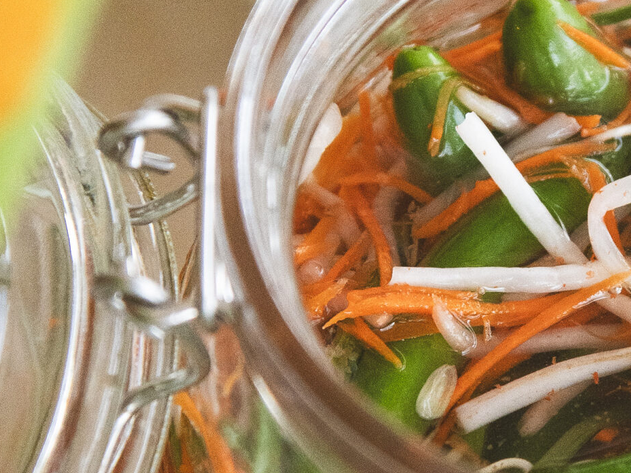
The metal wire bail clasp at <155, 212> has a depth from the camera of 12.3 inches.
